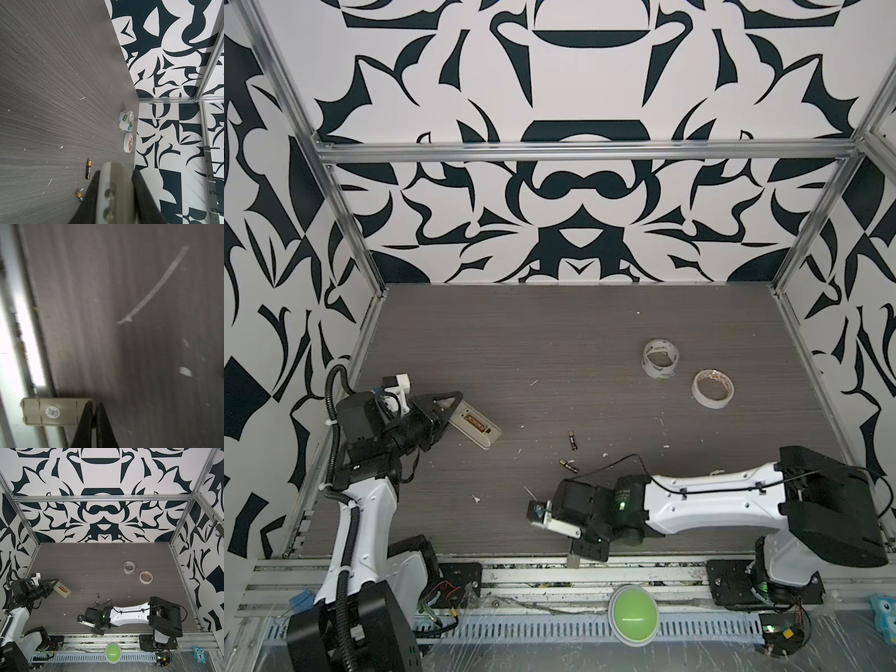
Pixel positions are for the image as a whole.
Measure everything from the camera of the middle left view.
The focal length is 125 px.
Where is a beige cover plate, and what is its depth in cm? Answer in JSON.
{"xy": [51, 411], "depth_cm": 9.9}
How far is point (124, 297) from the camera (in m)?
0.102
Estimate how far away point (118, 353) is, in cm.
10.8
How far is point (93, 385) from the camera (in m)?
0.110
